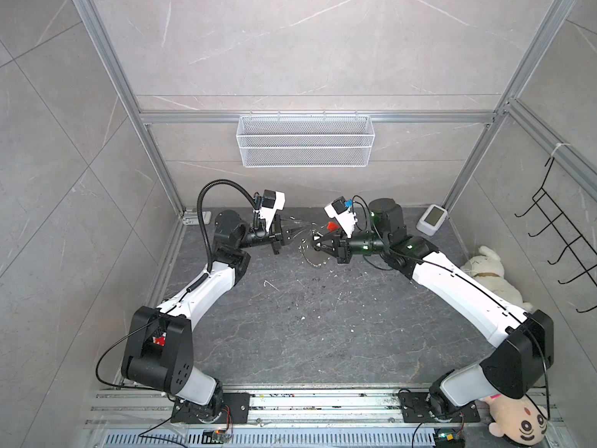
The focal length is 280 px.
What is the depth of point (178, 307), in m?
0.479
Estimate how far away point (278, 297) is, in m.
0.960
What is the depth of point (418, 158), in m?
1.086
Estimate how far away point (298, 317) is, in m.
0.918
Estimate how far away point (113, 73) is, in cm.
82.0
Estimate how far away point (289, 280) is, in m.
1.003
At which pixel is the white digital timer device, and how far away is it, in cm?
(429, 224), 112.4 cm
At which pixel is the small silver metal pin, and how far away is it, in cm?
(265, 281), 100.2 cm
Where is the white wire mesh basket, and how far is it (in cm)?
(260, 144), 96.3 cm
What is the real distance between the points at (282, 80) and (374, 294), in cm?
75.8
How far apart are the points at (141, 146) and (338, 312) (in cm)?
89.5
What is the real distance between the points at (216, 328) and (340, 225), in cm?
54.2
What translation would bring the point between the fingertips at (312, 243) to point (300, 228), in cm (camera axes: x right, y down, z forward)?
-3.3, -3.7, -2.5
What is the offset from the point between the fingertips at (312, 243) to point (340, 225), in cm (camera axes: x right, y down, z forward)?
6.0, -4.4, -7.2
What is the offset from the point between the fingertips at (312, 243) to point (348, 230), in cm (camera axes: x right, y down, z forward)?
8.0, -3.4, -6.9
